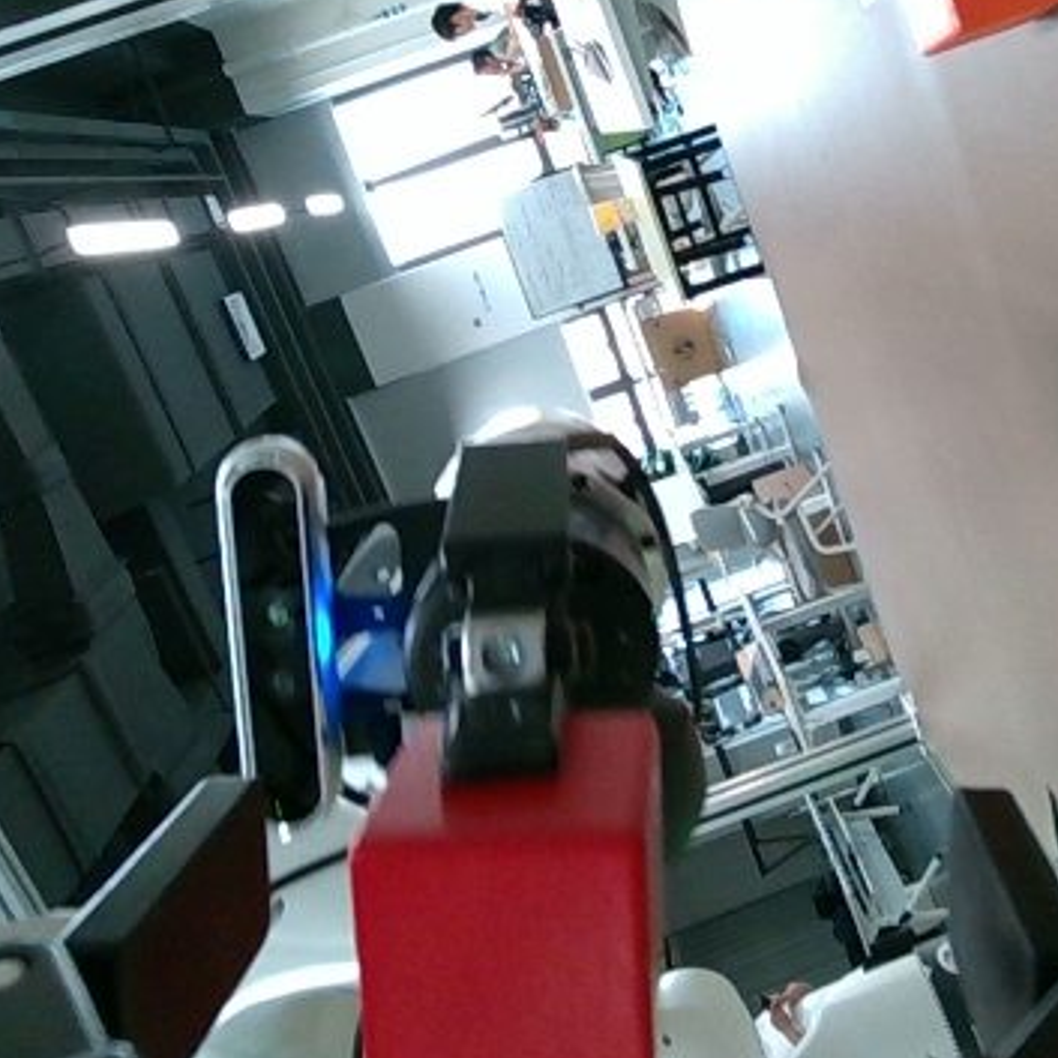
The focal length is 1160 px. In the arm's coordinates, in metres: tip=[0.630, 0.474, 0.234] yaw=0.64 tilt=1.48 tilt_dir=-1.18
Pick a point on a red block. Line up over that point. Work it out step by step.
Red block: pixel (505, 894)
Spot straight below the gripper: right of the picture
Error right in the picture ≈ 0.017 m (measured parallel to the ground, though from here the point appears left of the landing spot)
Error up in the picture ≈ -0.064 m
Picture right, in the arm's axes = (cos(yaw), sin(yaw)) = (cos(0.64), sin(0.64)) = (0.802, 0.597)
Picture up, in the arm's axes = (-sin(yaw), cos(yaw)) = (-0.597, 0.802)
Move = error right × picture right + error up × picture up = 0.017 × (0.802, 0.597) + (-0.064) × (-0.597, 0.802) = (0.052, -0.041) m
Goal = tip + move = (0.630, 0.474) + (0.052, -0.041) = (0.682, 0.433) m
Distance to move = √(0.052² + (-0.041)²) = 0.066 m
Lined up already (within 0.02 m)? 0.066 ≥ 0.02, so no
